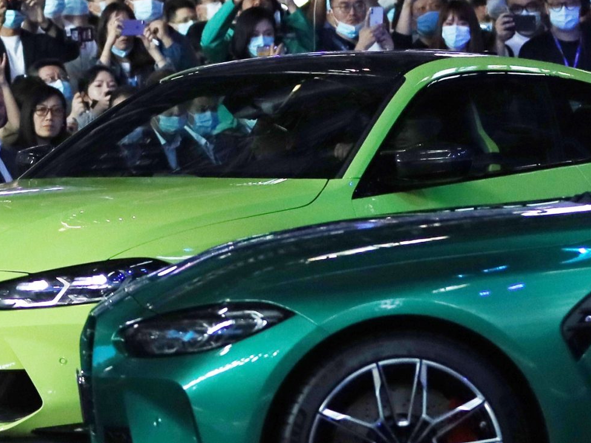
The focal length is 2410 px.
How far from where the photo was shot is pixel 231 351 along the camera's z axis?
6.65 metres

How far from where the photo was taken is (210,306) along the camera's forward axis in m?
6.75

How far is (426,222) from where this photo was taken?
23.1 ft

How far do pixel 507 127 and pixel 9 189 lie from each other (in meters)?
1.94

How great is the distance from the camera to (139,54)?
47.9ft

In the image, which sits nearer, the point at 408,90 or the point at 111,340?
the point at 111,340

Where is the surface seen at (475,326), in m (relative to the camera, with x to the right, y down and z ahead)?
(0.49, 0.29, 6.59)

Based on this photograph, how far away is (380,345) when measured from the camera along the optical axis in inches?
261

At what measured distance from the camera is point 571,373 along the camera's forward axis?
657 centimetres

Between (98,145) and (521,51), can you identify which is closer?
(98,145)

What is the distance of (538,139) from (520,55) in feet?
18.4

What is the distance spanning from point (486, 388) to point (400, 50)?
157 inches

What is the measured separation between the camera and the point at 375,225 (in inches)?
280

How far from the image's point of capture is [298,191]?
8.57 m

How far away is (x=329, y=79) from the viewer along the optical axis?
30.8 ft

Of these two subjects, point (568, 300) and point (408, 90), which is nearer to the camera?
point (568, 300)

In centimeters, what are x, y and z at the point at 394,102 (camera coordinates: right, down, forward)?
(37, -44, 904)

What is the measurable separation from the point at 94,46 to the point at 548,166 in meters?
7.14

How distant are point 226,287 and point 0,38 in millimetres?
9424

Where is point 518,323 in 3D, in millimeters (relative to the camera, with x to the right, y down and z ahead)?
(601, 276, 6571)

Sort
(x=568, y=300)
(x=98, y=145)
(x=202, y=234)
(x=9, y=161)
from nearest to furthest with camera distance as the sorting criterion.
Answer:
(x=568, y=300)
(x=202, y=234)
(x=98, y=145)
(x=9, y=161)

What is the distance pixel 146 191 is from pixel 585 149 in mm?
1883

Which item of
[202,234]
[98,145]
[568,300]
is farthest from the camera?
[98,145]
